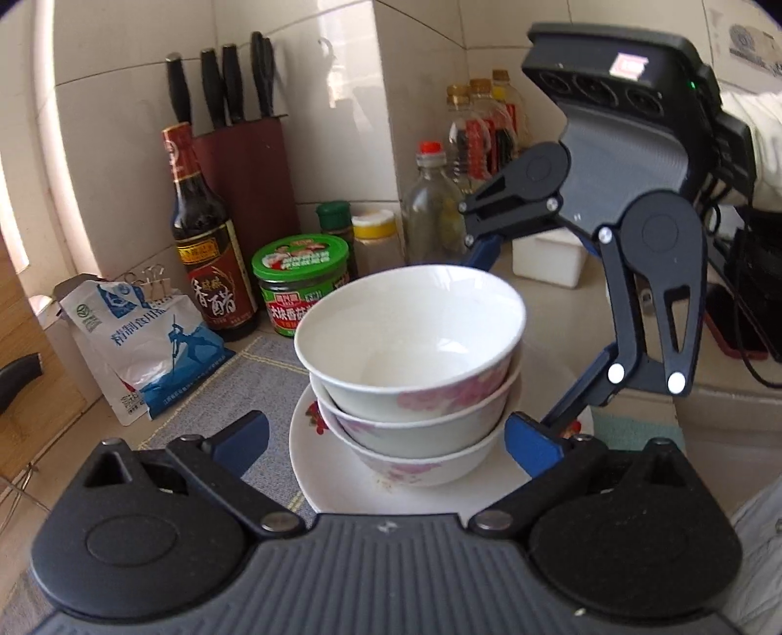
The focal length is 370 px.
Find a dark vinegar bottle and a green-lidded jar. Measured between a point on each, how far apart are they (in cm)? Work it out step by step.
Dark vinegar bottle: at (206, 244), depth ~ 32.6 cm
Green-lidded jar: at (303, 284), depth ~ 33.9 cm
Offset across the image ~ 10.9 cm
Depth offset = 33.9 - 32.6 = 1.3 cm
Distance = sqrt(offset across the image**2 + depth offset**2) = sqrt(10.9**2 + 1.3**2) = 11.0 cm
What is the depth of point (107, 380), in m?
0.282
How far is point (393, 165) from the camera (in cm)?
37.9
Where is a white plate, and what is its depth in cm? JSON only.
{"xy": [337, 484], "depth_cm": 19.5}
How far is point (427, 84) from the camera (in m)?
0.414
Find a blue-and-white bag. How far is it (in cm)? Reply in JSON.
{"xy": [142, 352], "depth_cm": 28.8}
